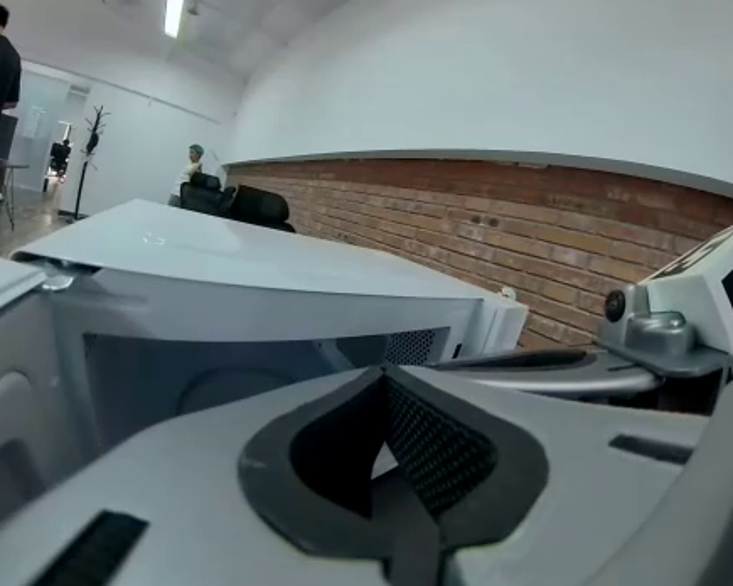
Question: Is the gap between the camera and the microwave located at (258, 268) smaller than 7 cm? Return a boolean.
Answer: false

Question: If I'm looking through this camera, how far away is the surface at (300, 44)?
Answer: approx. 188.2 cm

Question: The surface at (425, 226) and the surface at (251, 169): how much farther off is the second one?
Answer: approx. 165.0 cm

Question: Tell me how far into the scene the surface at (322, 194) sits, measured from the camera.
Answer: approx. 160.3 cm

Question: camera to the surface at (245, 383) distance pls
Answer: approx. 33.9 cm

Question: Need depth of the surface at (359, 91) from the camera.
Answer: approx. 118.0 cm

Question: Let me check the distance from the microwave located at (258, 268) to the surface at (359, 91).
Answer: approx. 153.5 cm

